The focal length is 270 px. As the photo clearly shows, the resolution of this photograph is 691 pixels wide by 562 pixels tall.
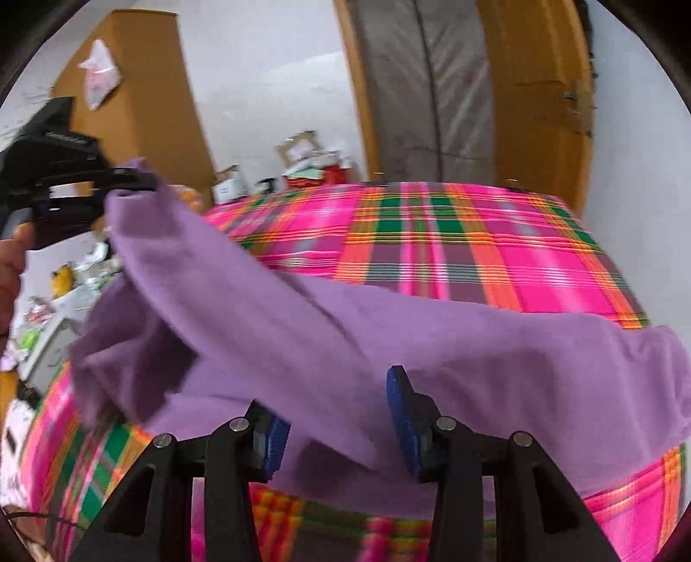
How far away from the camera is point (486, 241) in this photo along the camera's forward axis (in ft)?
0.858

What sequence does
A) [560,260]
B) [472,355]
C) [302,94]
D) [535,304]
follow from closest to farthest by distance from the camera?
[472,355] → [535,304] → [560,260] → [302,94]

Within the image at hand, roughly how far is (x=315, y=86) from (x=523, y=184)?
1.151 m

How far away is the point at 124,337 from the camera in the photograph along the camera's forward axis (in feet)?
0.466

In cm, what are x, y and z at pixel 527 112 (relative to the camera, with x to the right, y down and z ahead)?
(79.3, -82.4, 70.2)

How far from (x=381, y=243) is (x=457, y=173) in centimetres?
161.1

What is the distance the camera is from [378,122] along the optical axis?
1.338m

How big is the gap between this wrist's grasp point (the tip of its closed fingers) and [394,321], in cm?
6.6

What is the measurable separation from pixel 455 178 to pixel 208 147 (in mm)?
1617

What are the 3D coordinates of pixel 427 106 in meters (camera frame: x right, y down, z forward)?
(0.512, -1.197, 1.220)

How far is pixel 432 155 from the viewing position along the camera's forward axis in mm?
1441

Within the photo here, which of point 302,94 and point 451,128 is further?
point 451,128

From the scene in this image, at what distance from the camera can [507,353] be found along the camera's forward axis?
0.467 feet

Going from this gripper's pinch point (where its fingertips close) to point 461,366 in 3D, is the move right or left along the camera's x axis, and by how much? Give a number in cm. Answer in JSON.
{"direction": "right", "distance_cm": 7.0}

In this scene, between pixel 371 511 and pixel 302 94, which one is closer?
pixel 371 511

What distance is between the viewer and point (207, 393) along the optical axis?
16.6 centimetres

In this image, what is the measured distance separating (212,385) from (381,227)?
0.842 ft

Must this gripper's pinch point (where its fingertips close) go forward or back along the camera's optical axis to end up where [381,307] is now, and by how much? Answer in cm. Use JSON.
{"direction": "forward", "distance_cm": 6.1}

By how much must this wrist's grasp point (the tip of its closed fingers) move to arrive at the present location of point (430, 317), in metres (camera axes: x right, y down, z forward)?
(0.059, -0.027, 0.046)

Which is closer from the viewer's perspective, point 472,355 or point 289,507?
point 289,507

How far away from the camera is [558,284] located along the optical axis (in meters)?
0.193

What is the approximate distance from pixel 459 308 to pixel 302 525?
0.560 ft

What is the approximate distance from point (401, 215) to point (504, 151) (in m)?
1.388

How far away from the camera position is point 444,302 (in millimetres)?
183

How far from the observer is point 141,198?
0.142 metres

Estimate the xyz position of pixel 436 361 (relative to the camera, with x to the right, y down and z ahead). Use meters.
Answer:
(0.057, 0.035, 0.152)

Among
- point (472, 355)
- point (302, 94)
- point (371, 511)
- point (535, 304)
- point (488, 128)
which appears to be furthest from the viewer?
point (488, 128)
